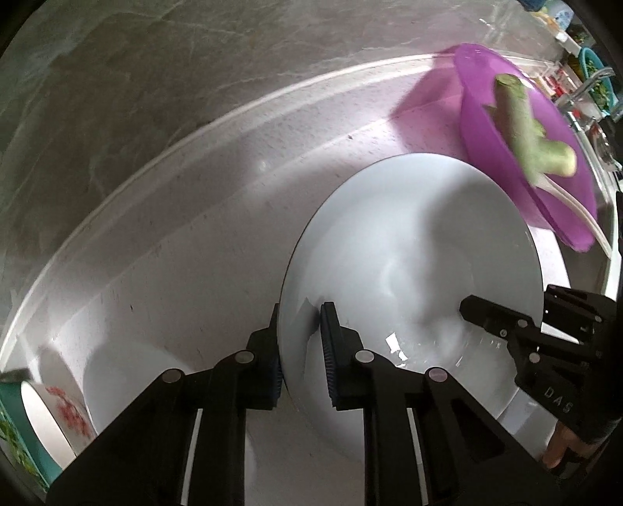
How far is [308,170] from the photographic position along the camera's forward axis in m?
0.157

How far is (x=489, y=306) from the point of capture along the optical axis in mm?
116

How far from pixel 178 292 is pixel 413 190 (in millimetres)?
155

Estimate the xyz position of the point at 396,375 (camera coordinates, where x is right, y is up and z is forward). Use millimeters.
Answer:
(29, -40, 63)

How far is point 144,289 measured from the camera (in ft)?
0.452

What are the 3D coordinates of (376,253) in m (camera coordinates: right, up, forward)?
(0.039, -0.002, 0.128)

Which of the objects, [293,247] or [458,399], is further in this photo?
[293,247]

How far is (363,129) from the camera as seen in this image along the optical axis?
165mm

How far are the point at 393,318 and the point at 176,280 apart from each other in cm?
13.7

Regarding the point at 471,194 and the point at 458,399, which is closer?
the point at 458,399

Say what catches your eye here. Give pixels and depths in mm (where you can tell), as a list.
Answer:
- flower-patterned bowl (58, 413)
- teal container (16, 428)
- white plate (409, 253): 134 mm
- speckled white counter (195, 234): 146 mm
- white dish (129, 389): 122 mm
- grey marble wall (156, 78)

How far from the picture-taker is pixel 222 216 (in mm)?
147

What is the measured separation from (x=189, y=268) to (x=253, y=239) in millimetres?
47

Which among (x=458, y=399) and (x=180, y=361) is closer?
(x=458, y=399)

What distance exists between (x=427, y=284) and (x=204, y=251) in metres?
0.142

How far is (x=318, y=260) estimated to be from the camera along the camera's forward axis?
10.7 cm

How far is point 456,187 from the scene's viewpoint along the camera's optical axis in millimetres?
119

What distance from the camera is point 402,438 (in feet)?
0.131
